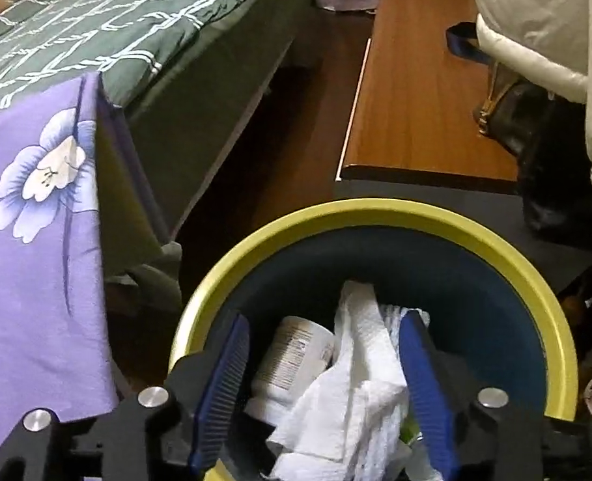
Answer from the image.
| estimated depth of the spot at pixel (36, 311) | 0.189 m |
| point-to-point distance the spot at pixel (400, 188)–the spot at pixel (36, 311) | 0.435 m |
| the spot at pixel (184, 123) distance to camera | 0.939 m |
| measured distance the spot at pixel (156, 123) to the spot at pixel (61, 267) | 0.706 m |
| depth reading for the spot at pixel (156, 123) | 0.832 m |
